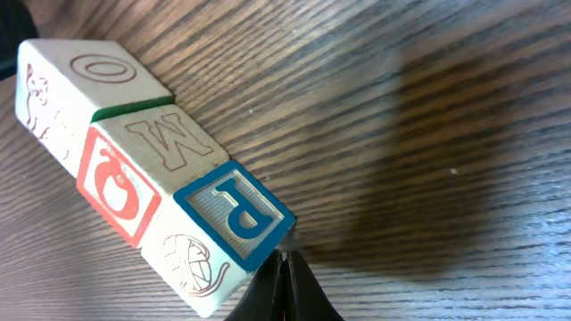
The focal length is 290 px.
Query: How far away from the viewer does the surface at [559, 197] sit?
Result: 2.5 inches
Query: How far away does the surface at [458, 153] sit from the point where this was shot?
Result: 2.7 inches
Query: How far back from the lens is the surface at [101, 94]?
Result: 3.3 inches
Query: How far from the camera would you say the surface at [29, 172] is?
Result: 6.7 inches
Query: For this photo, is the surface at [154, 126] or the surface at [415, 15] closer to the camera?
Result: the surface at [415, 15]
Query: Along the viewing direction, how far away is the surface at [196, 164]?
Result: 3.5 inches
